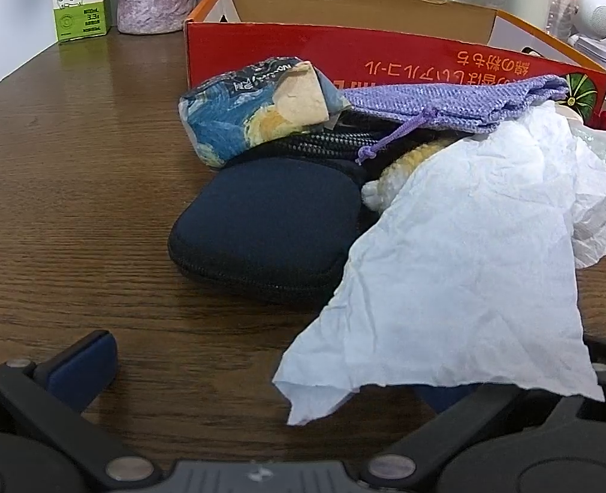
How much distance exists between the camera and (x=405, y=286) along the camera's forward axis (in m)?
0.11

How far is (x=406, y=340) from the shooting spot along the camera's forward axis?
102 mm

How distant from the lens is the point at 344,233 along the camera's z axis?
167mm

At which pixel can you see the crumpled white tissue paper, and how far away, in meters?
[458,282], 0.108 meters

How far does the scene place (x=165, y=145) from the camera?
0.861ft

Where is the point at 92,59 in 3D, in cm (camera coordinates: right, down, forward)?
(-22.3, -19.9, 40.9)

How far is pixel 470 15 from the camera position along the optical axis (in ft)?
1.42

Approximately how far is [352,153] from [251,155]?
0.04 metres

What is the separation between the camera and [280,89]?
0.610 ft

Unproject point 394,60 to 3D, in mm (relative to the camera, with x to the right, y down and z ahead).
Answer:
(59, -116, 261)

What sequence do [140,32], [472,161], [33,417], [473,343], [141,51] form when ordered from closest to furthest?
[33,417]
[473,343]
[472,161]
[141,51]
[140,32]

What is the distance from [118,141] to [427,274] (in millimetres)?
227

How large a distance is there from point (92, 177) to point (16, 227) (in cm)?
5.5

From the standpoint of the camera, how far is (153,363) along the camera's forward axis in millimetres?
147

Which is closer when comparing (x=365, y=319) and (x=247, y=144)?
(x=365, y=319)

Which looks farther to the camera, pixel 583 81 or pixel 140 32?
pixel 140 32

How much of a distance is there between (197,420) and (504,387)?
93 mm

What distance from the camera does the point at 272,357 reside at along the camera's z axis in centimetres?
15.3
